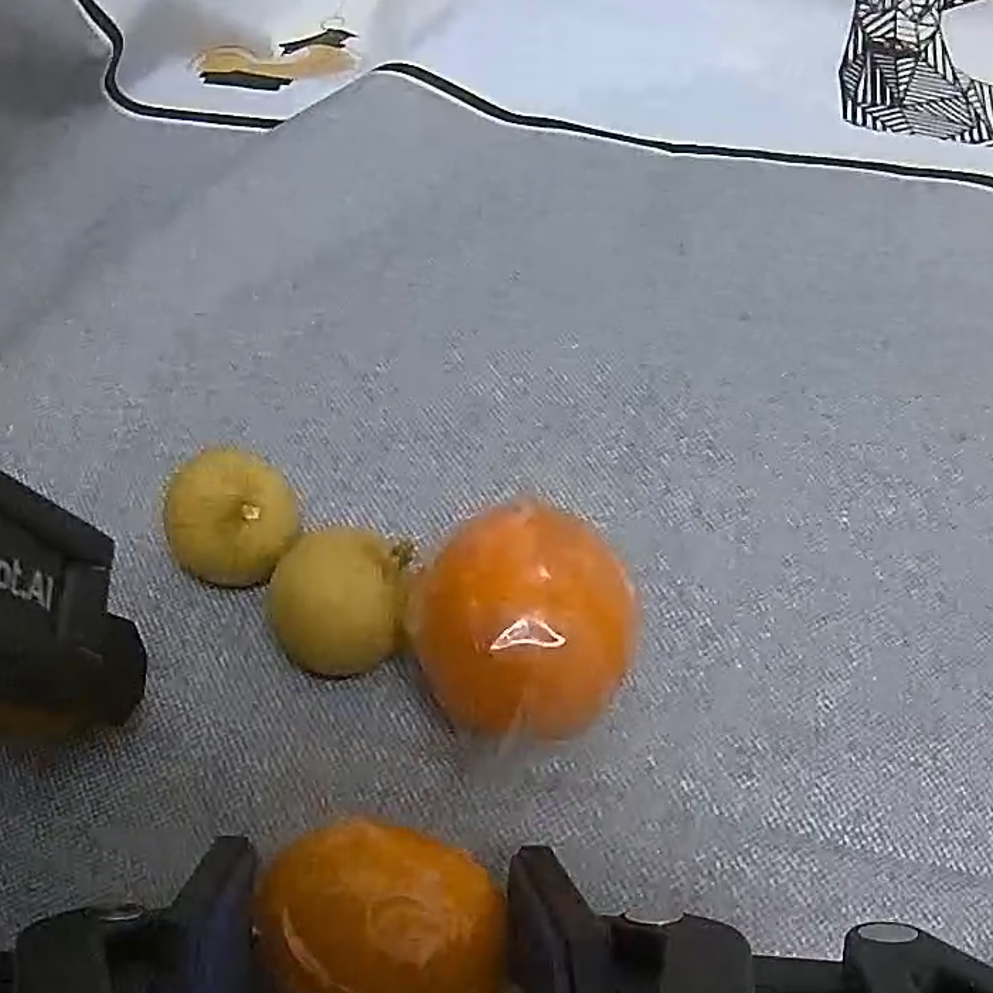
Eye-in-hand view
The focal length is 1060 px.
If the image were rotated 90 degrees clockwise, would the deer be below or above the plastic-wrapped orange at pixel (526, 612)? Return JSON. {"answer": "below"}
If a depth map placed the plastic-wrapped orange at pixel (526, 612) at the distance where the deer really is, would the mapped distance for the plastic-wrapped orange at pixel (526, 612) be too low or too high? Return JSON. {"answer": "too high"}
Is the right half of the image free of the deer? Return JSON. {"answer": "no"}
